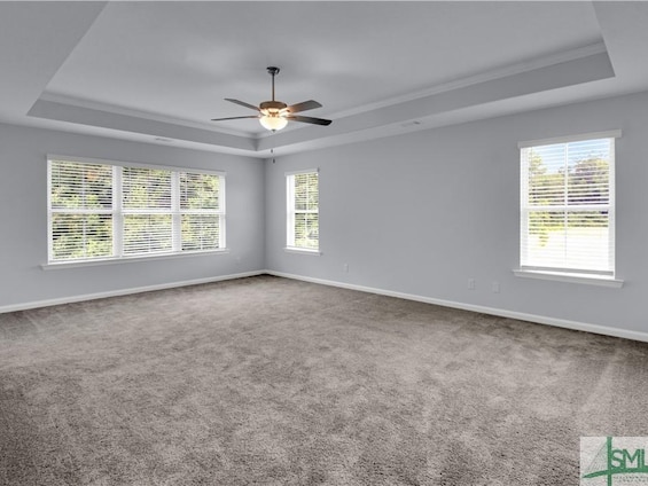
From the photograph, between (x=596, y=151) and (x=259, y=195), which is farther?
(x=259, y=195)

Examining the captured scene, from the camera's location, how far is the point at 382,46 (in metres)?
3.48

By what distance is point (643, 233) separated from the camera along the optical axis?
3.84 metres

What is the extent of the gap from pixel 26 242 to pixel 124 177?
1.57m

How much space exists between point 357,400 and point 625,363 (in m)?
2.34

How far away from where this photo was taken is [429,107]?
476 cm

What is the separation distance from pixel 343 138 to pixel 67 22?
407 cm

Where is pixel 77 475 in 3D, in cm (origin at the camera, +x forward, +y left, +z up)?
(192, 117, -110)

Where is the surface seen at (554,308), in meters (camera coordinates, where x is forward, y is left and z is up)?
(4.45, -2.59, -0.74)

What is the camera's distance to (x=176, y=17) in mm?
2959

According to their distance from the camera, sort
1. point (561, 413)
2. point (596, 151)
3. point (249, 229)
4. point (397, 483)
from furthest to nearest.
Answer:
point (249, 229)
point (596, 151)
point (561, 413)
point (397, 483)

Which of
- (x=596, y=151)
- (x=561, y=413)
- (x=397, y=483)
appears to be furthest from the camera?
(x=596, y=151)

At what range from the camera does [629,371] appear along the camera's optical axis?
3087 millimetres

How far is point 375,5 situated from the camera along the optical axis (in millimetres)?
2797

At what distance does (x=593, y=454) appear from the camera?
2.03 meters

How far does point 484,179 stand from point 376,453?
3.84 m

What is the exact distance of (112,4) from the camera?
2.76m

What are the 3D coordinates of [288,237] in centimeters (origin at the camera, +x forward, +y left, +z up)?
(773, 68, 10)

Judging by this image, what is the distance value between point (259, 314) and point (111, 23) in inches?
129

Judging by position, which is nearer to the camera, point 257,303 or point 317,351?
point 317,351

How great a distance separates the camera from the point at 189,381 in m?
3.00

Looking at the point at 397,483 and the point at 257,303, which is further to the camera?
the point at 257,303

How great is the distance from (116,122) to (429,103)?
13.5 feet
